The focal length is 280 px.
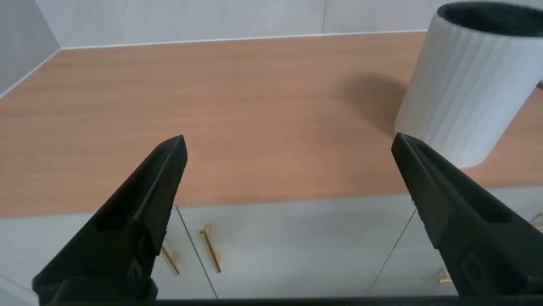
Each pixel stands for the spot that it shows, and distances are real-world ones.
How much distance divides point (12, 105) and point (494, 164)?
931mm

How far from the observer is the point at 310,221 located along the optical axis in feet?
1.48

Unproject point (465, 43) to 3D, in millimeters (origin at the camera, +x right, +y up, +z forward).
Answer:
(233, 133, 323)

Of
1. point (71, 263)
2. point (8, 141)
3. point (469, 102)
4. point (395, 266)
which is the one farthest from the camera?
point (395, 266)

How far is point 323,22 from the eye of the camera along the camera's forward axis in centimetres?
80.0

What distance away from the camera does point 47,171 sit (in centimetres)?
43.6

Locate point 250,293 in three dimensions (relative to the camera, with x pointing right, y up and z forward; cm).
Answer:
(-5.1, -34.9, 68.9)

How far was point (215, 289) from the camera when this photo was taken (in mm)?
674

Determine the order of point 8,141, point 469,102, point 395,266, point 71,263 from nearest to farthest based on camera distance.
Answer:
point 71,263 → point 469,102 → point 8,141 → point 395,266

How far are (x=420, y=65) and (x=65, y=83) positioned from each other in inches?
29.28

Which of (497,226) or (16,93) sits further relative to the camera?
(16,93)

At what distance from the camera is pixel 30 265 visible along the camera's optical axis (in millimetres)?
484

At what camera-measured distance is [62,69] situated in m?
0.69

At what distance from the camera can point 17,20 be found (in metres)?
0.66

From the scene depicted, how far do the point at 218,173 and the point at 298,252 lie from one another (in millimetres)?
243

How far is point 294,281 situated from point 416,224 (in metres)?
0.34

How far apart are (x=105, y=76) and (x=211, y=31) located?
1.023ft

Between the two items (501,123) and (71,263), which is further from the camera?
(501,123)

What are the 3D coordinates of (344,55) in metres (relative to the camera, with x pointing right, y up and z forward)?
(0.200, 0.269, 0.738)

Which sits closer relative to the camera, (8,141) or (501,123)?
(501,123)

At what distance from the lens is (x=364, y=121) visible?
52.2cm

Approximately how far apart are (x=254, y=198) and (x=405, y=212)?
263 mm

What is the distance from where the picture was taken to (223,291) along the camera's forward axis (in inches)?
26.97
